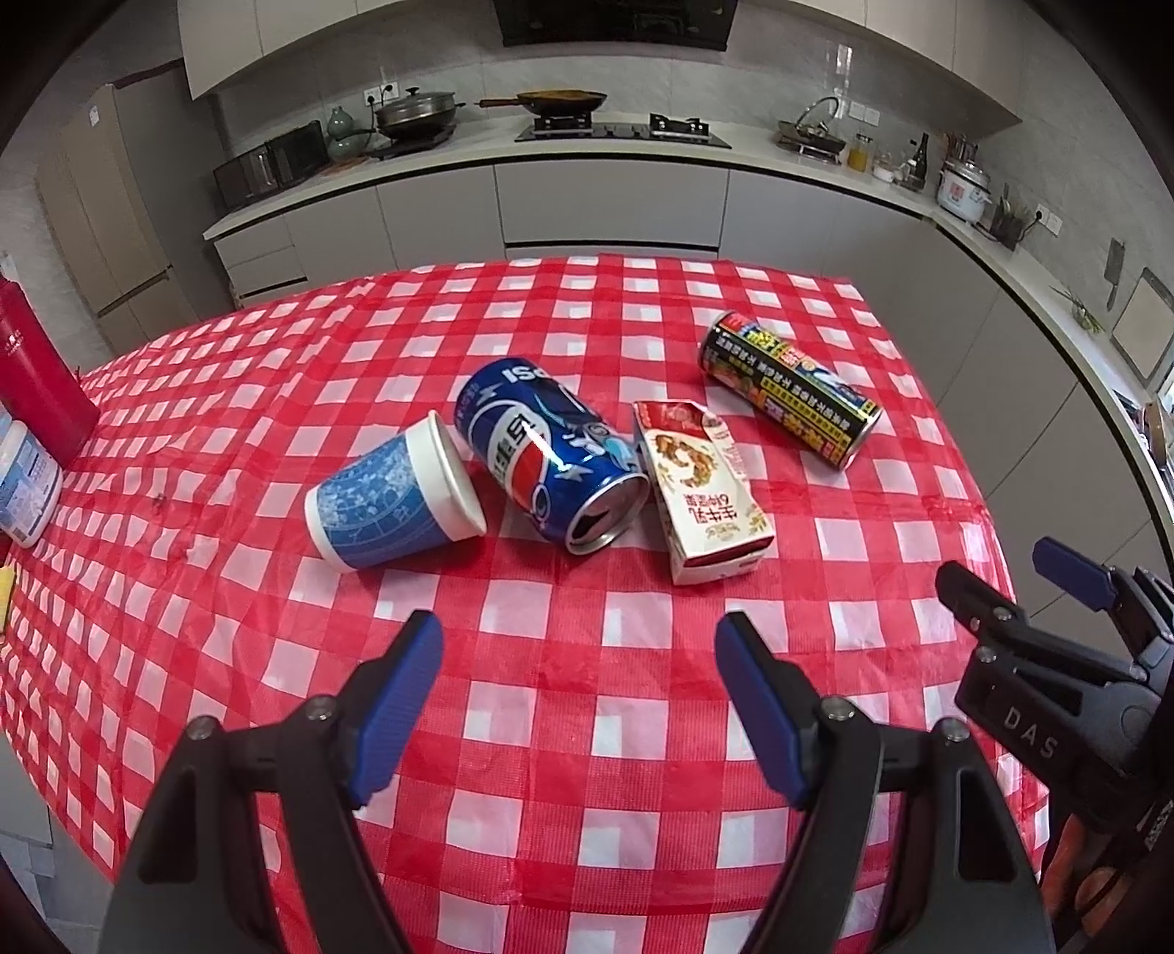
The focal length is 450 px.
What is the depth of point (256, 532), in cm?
24.9
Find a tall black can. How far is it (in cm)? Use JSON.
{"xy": [789, 397], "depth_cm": 25.4}
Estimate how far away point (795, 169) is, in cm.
104.9
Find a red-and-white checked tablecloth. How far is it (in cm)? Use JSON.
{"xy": [588, 734], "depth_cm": 18.4}
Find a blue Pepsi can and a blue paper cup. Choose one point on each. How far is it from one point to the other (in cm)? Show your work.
Blue Pepsi can: at (547, 459), depth: about 20.0 cm
Blue paper cup: at (393, 507), depth: about 19.8 cm
Gap across the image: about 7.6 cm
Depth gap = 20.0 - 19.8 = 0.2 cm
Distance = sqrt(gap across the image^2 + depth gap^2) = sqrt(7.6^2 + 0.2^2) = 7.6 cm
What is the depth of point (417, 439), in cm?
20.3
